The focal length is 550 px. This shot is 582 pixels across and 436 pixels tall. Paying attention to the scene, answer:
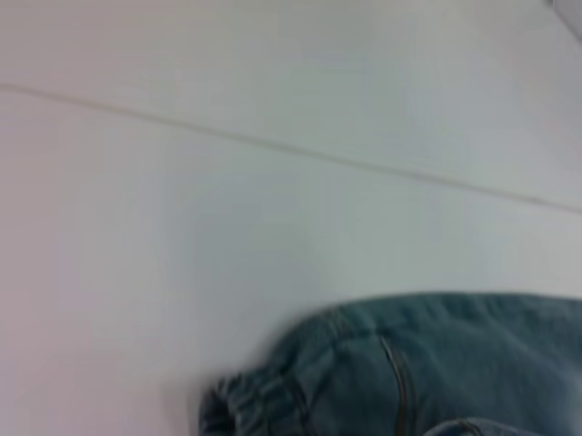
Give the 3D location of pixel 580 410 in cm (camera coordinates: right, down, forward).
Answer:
(18.8, 12.0, 35.4)

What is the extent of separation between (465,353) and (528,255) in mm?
170

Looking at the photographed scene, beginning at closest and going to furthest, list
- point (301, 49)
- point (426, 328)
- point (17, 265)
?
point (17, 265) → point (426, 328) → point (301, 49)

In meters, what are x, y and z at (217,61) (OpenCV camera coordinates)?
(-0.045, -0.106, 0.370)

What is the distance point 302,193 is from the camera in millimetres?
345

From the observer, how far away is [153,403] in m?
0.23

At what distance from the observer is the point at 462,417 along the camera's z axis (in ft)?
0.96

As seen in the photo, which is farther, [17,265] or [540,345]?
[540,345]

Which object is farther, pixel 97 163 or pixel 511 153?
pixel 511 153

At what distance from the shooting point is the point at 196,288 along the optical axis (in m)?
0.27

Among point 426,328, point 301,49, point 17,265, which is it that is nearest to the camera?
point 17,265

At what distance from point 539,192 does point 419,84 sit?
6.40 inches

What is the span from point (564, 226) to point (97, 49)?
0.44m

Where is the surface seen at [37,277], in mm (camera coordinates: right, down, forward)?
(-105, 24, 237)

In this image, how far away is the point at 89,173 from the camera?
27.5 cm

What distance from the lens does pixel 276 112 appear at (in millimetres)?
374

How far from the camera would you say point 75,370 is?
223mm

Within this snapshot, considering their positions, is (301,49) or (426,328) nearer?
(426,328)

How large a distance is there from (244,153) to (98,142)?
8.7 cm

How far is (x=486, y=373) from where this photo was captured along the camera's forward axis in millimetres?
324

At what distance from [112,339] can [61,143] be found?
0.341 ft

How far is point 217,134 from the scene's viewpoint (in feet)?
1.10

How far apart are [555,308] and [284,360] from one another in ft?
0.82
